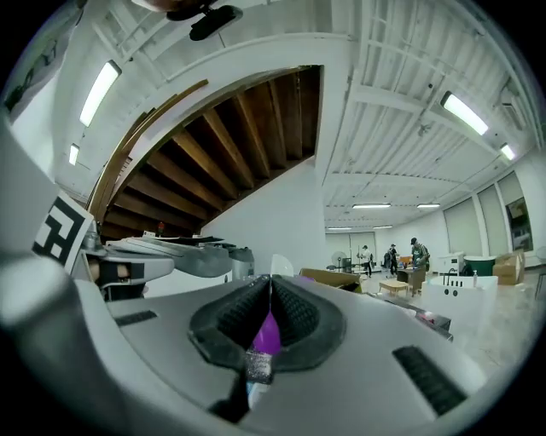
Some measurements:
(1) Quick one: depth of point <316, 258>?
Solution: From the lens, point <316, 258> is about 163 centimetres away.
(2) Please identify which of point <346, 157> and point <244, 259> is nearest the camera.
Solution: Of point <346, 157> and point <244, 259>, the camera is closer to point <244, 259>.
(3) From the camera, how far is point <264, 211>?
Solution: The distance between the camera and point <264, 211> comes out to 176 centimetres.
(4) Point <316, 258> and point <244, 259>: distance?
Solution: Point <244, 259> lies at a distance from point <316, 258> of about 100 centimetres.
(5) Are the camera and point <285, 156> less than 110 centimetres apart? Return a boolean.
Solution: False
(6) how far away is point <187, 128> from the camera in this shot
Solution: Seen from the camera, point <187, 128> lies at a depth of 80 centimetres.
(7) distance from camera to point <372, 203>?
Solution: Point <372, 203> is at a depth of 320 centimetres.
